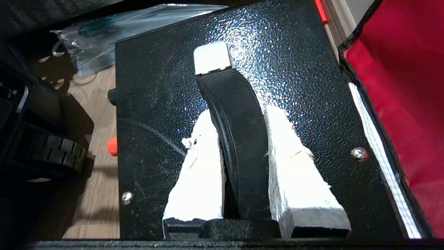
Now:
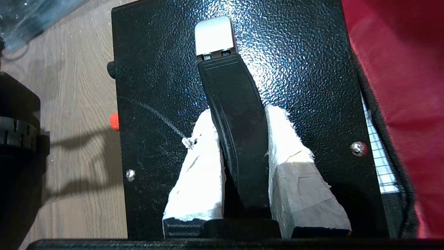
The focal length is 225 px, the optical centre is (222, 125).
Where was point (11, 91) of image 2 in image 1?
[74, 114]
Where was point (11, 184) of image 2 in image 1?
[53, 200]
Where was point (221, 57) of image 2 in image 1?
moved
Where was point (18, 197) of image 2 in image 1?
[55, 213]
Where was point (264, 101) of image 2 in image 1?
hidden
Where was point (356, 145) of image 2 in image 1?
moved
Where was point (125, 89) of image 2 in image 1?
moved
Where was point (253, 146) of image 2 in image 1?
moved
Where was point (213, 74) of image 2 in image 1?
moved
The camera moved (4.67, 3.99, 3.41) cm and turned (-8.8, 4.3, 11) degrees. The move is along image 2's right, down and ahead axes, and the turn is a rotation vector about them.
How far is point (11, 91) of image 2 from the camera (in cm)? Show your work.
Match in image 1: (74, 114)
Lens distortion: small
Without the rotation = (74, 114) rotated by (8.8, -4.3, -11) degrees = (44, 110)
Parallax in x = 44 − 11 = 33 px
Pixels from centre = 44 − 222 = -178 px
Depth = (focal length × move right − pixels from centre × move ahead) ÷ parallax = (225 × 4.67 − (-178) × 3.41) ÷ 33 = (1050.75 − (-606.98)) ÷ 33 = 1657.73 ÷ 33 = 50.2 cm
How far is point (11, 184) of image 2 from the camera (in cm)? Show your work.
Match in image 1: (53, 200)
Lens distortion: small
Without the rotation = (53, 200) rotated by (8.8, -4.3, -11) degrees = (49, 199)
Parallax in x = 49 − 11 = 38 px
Pixels from centre = 49 − 222 = -173 px
Depth = (focal length × move right − pixels from centre × move ahead) ÷ parallax = (225 × 4.67 − (-173) × 3.41) ÷ 38 = (1050.75 − (-589.93)) ÷ 38 = 1640.68 ÷ 38 = 43.2 cm
